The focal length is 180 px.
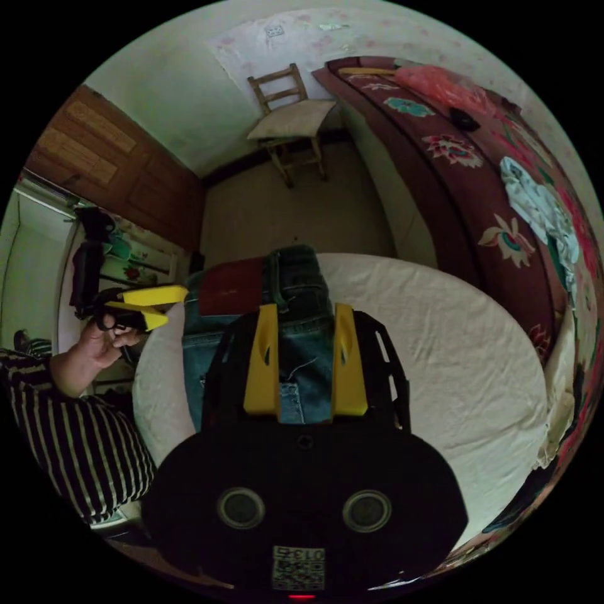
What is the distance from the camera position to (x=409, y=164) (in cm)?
32.4

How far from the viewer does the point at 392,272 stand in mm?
199

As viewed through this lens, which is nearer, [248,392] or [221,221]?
[248,392]

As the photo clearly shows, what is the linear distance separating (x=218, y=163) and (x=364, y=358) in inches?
75.67

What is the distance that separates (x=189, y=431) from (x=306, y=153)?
1.65 m

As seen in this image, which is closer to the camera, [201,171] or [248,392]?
[248,392]

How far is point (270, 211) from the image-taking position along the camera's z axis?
3.612 feet

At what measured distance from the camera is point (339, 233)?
93.6cm

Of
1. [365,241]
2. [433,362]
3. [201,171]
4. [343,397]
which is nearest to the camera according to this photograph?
[343,397]

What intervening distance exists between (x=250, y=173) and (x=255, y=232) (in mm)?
678

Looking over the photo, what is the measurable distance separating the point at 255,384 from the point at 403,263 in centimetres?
21.3

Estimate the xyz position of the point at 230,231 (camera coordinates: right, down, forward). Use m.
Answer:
(-0.548, -0.556, 1.185)

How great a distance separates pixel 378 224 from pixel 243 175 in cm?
125.3

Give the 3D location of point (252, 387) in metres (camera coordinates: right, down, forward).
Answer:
(-0.021, 0.034, 0.067)

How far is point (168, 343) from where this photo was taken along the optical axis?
296 mm

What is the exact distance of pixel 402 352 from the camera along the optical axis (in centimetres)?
18.6

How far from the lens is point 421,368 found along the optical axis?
0.581 ft

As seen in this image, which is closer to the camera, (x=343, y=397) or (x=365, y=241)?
(x=343, y=397)

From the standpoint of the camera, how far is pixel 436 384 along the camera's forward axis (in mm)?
168

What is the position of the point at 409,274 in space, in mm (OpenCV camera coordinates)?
(131, -39, 193)

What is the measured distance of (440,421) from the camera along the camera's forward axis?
0.16 metres

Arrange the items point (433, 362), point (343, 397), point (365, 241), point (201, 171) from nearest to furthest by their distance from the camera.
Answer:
point (343, 397) < point (433, 362) < point (365, 241) < point (201, 171)

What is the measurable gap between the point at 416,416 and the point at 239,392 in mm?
222
